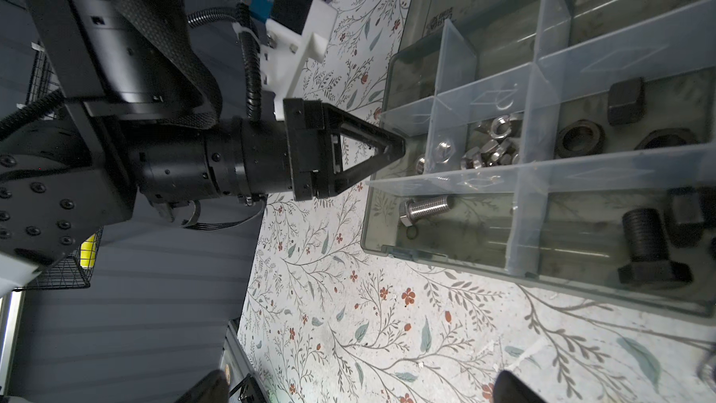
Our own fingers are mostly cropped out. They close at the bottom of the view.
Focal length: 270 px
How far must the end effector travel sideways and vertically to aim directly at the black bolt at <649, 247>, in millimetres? 157 mm to the right and 16 mm up
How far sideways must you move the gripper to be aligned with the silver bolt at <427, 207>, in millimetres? 67 mm to the right
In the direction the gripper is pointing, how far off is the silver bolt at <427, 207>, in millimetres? around 180 mm
